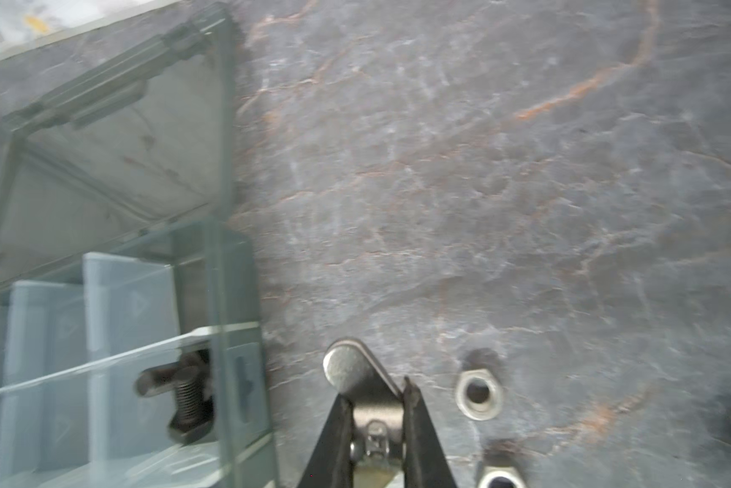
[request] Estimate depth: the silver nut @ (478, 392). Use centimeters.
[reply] The silver nut @ (478, 392) sits about 16 centimeters away.
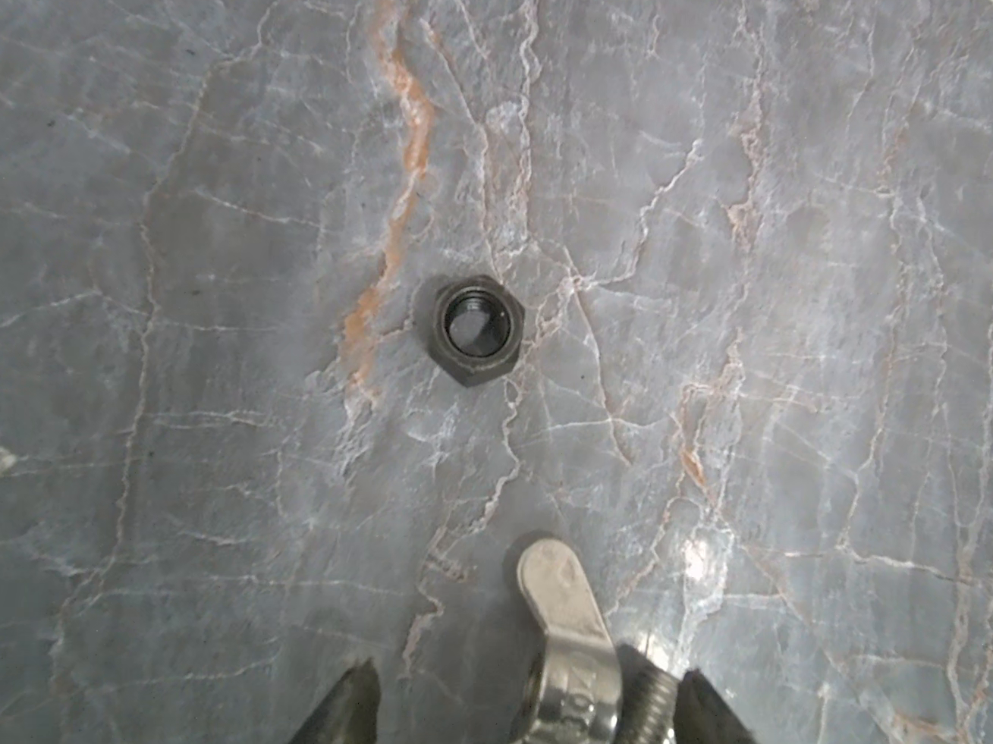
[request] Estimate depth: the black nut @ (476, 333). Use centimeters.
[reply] The black nut @ (476, 333) sits about 12 centimeters away.
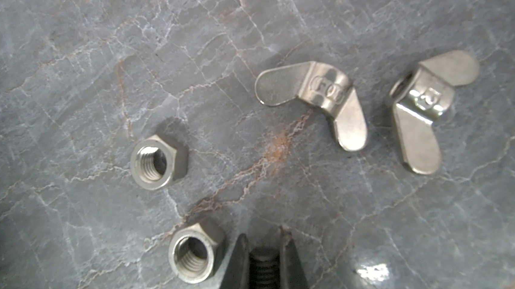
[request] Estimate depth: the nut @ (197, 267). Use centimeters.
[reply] The nut @ (197, 267) sits about 10 centimeters away.
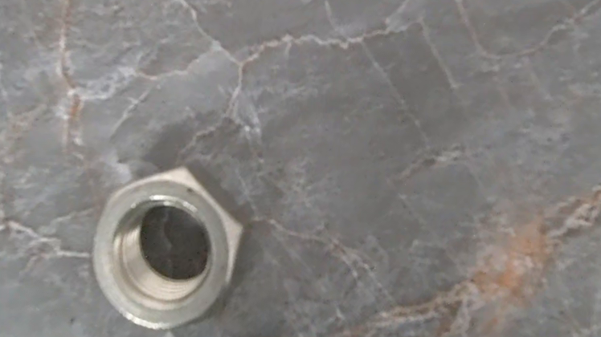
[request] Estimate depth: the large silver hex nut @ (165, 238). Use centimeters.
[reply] The large silver hex nut @ (165, 238) sits about 10 centimeters away.
